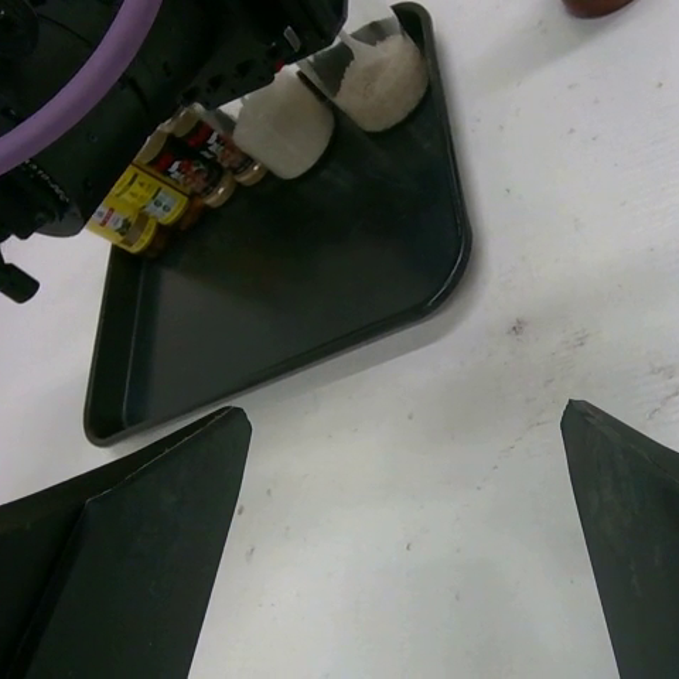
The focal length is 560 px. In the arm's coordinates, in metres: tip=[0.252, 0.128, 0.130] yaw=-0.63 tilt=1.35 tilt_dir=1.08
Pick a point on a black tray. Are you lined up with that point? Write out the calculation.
Black tray: at (317, 262)
Going straight down, the gripper lands at: (564, 483)
Error right in the picture ≈ -0.145 m
Error up in the picture ≈ 0.160 m
Picture right, in the arm's axes = (cos(yaw), sin(yaw)) = (cos(-0.63), sin(-0.63)) = (0.808, -0.589)
Picture up, in the arm's axes = (-sin(yaw), cos(yaw)) = (0.589, 0.808)
Move = error right × picture right + error up × picture up = -0.145 × (0.808, -0.589) + 0.160 × (0.589, 0.808) = (-0.023, 0.215) m
Goal = tip + move = (0.252, 0.128) + (-0.023, 0.215) = (0.229, 0.343) m
Length of the move = √((-0.023)² + 0.215²) = 0.216 m
Lined up (within 0.02 m)? 0.216 ≥ 0.02, so no
